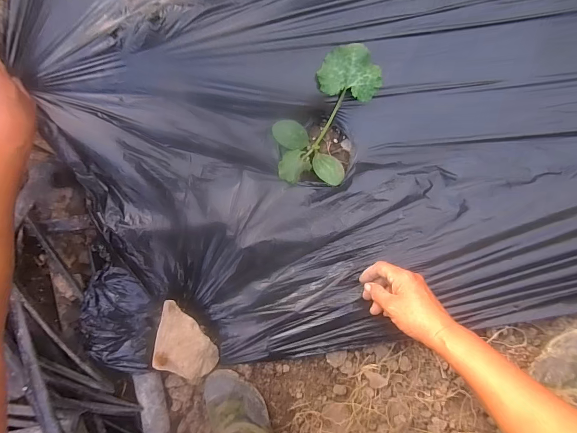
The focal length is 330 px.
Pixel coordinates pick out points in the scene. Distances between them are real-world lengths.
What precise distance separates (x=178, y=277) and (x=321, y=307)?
0.222 m

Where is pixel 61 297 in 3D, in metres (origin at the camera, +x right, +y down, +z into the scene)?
(-0.359, 0.128, 0.524)

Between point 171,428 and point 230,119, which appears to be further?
point 171,428

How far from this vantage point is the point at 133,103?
1.447 ft

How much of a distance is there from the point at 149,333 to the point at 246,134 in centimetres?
34.1

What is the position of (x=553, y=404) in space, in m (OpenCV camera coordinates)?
(0.235, 0.166, 0.292)

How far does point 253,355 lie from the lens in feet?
1.744

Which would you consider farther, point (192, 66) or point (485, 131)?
point (485, 131)

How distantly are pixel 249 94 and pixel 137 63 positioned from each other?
0.149m

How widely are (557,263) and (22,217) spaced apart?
782 mm

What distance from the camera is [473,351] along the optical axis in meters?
0.342

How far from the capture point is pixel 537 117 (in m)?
0.526

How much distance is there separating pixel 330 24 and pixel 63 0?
345 mm

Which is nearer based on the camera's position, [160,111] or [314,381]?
[160,111]

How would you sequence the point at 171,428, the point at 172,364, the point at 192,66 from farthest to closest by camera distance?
the point at 171,428 → the point at 172,364 → the point at 192,66

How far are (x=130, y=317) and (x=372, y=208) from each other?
41.7 cm

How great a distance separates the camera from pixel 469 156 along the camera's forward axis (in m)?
0.540

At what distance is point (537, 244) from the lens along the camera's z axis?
527 mm

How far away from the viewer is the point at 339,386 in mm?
526

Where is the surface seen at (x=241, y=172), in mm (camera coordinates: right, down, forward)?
(-72, -67, 503)

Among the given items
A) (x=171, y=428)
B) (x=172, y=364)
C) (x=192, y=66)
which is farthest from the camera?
(x=171, y=428)

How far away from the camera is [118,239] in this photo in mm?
444

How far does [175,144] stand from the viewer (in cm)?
46.4
